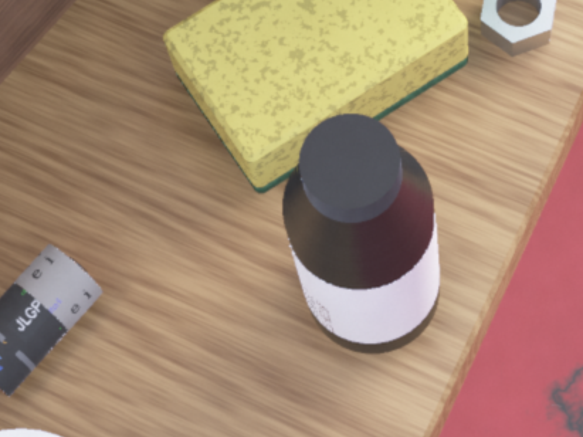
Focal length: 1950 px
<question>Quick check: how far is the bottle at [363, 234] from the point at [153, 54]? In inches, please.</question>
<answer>7.0 in</answer>
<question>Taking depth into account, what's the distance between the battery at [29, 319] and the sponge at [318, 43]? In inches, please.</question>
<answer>5.6 in</answer>
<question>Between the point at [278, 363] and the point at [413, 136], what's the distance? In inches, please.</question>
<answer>3.9 in</answer>
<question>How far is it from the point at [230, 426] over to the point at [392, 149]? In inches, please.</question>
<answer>6.1 in</answer>
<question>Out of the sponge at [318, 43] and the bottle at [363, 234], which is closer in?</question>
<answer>the bottle</answer>
